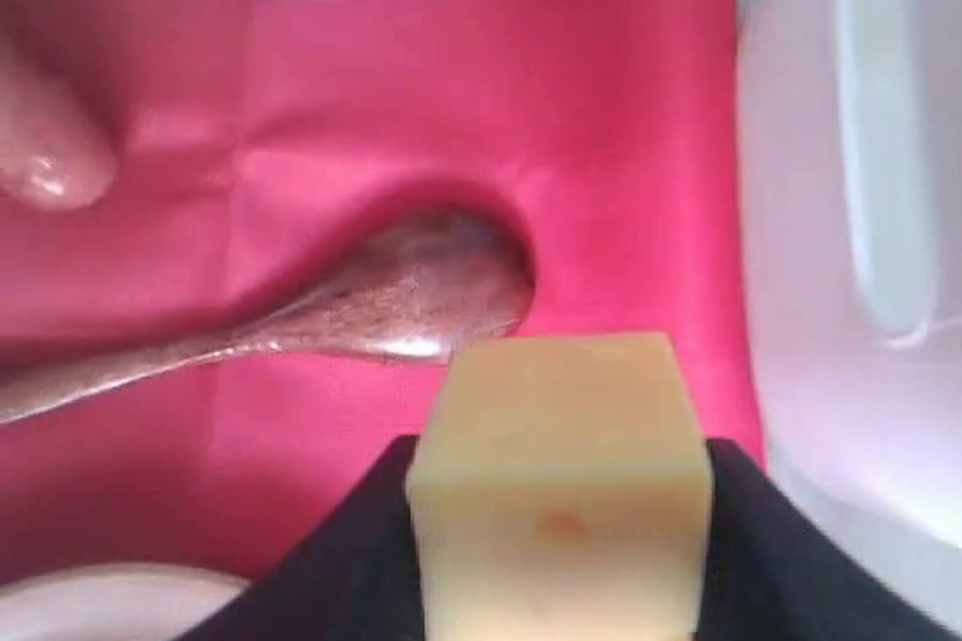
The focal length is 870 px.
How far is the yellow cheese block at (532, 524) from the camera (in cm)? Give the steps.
Actual span ≈ 3.2 cm
Opposite edges: (414, 524), (707, 524)
Apparent span = 707 − 414 = 293 px
Distance = focal length × actual span / apparent span = 870 × 3.2 / 293 = 9.5 cm
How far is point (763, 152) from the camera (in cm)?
20.6
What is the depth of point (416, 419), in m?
0.222
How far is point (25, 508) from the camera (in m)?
0.210
